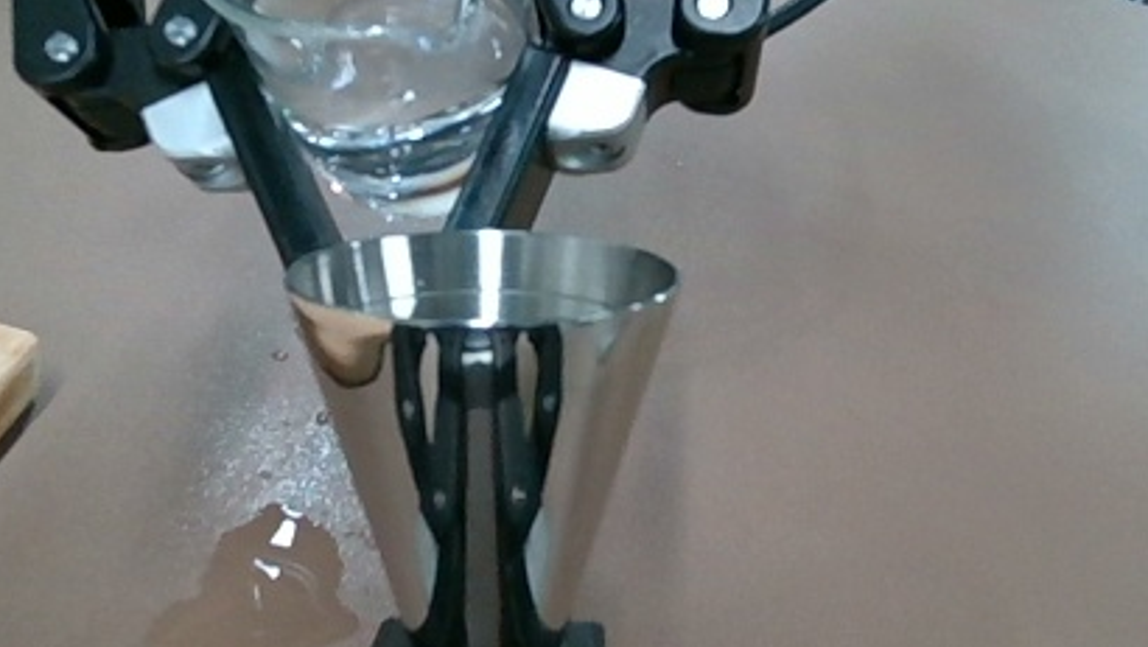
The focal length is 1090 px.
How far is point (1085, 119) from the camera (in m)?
0.734
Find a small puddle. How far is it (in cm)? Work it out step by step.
Pixel: (259, 586)
Edges: (158, 617), (344, 564)
Span in pixels = √((344 - 158)² + (617 - 564)²) = 193 px
Actual span ≈ 4.2 cm
Distance from the camera = focal length × actual span / span in pixels = 1090 × 4.2 / 193 = 23.7 cm
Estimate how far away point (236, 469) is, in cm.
26.9
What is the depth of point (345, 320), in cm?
11.0
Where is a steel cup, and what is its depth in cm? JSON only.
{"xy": [575, 387], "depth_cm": 11.5}
